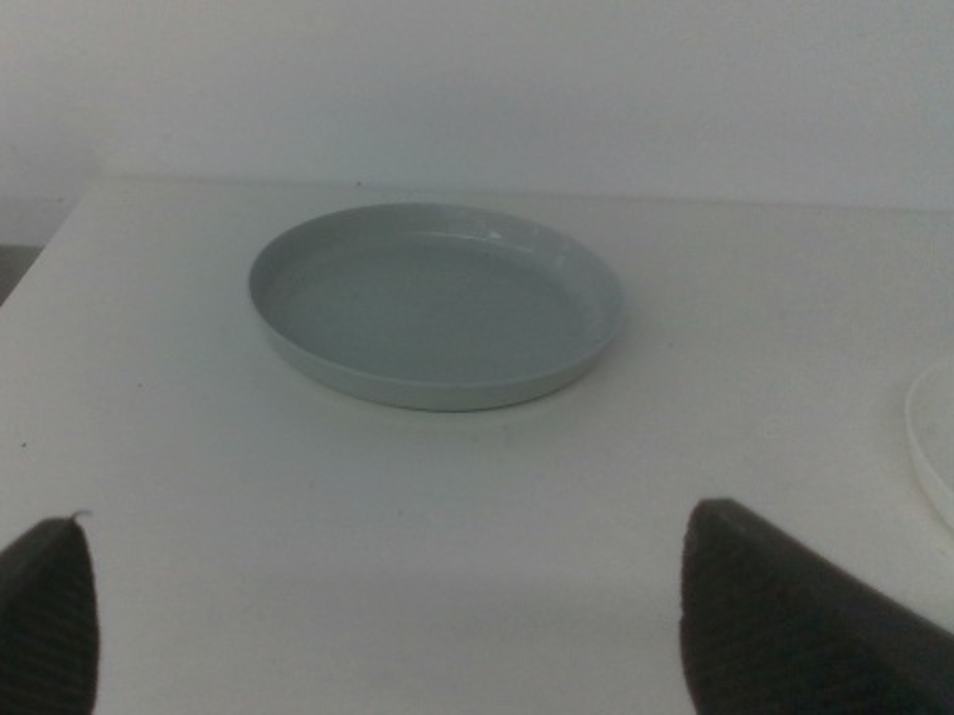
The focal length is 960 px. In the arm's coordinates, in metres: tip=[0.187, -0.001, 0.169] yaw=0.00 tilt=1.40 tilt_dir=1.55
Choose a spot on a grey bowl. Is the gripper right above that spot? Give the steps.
Grey bowl: pixel (439, 307)
Where the gripper would land: below the picture
Gap right in the picture ≈ 0.047 m
Gap up in the picture ≈ 0.331 m
Picture right, in the arm's axes = (cos(yaw), sin(yaw)) = (cos(0.00), sin(0.00)) = (1.000, 0.000)
Picture up, in the arm's axes = (-sin(yaw), cos(yaw)) = (0.000, 1.000)
Move = gap right * picture right + gap up * picture up = 0.047 * (1.000, 0.000) + 0.331 * (0.000, 1.000) = (0.047, 0.331) m
Target = tip + move = (0.187, -0.001) + (0.047, 0.331) = (0.234, 0.330) m
Length of the move = sqrt(0.047^2 + 0.331^2) = 0.334 m
Lined up (within 0.02 m)? 0.334 >= 0.02, so no
